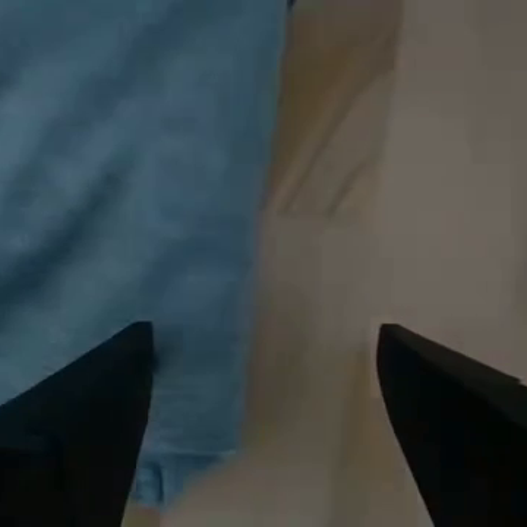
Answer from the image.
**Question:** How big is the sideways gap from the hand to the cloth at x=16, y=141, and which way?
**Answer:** Left 0.073 metres.

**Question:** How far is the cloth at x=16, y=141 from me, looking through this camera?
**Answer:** 0.137 metres.

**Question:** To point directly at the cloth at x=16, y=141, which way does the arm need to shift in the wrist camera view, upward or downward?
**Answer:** Up.

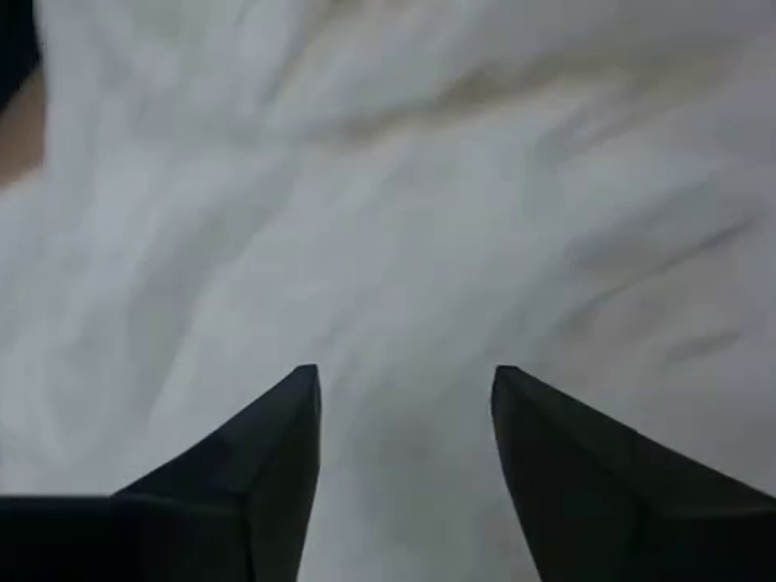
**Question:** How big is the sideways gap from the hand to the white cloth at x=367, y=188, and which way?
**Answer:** Left 0.007 metres.

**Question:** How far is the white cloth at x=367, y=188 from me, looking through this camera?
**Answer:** 0.187 metres.

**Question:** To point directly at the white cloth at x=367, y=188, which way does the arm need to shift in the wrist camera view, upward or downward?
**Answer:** Up.

